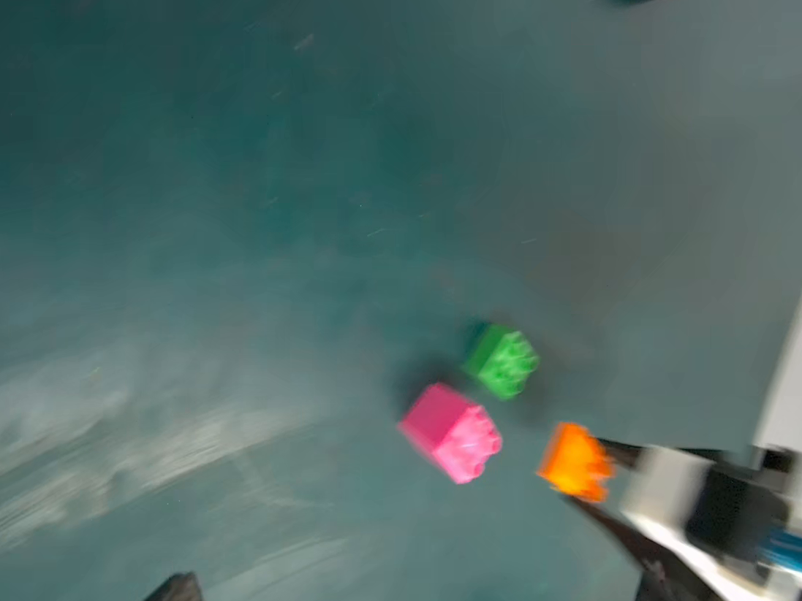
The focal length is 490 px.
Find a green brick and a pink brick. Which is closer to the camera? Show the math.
Green brick: pixel (501, 363), depth ≈ 30.1 cm
Pink brick: pixel (447, 426), depth ≈ 26.3 cm
Comparison: 26.3 < 30.1
Answer: pink brick
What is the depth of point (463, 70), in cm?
26.4
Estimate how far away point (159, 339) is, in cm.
20.3
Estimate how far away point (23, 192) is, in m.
0.169
